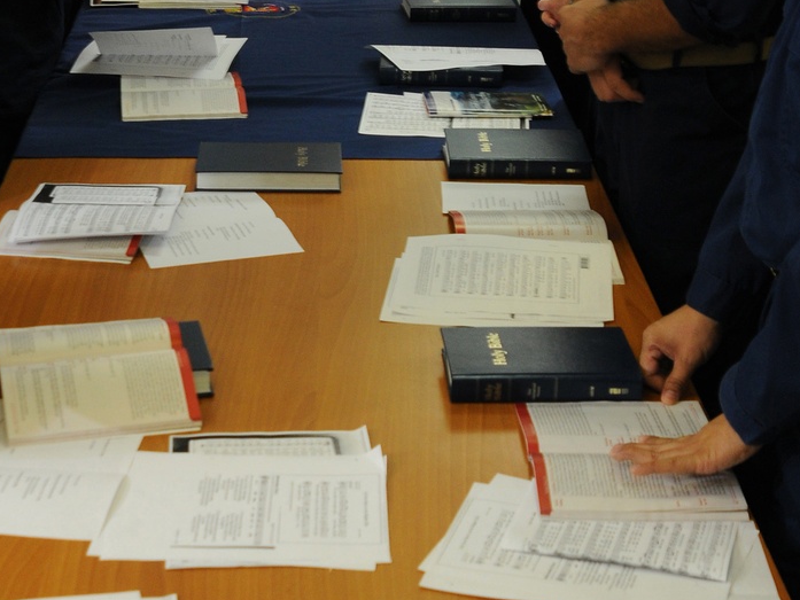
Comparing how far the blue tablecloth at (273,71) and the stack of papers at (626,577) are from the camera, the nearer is the stack of papers.
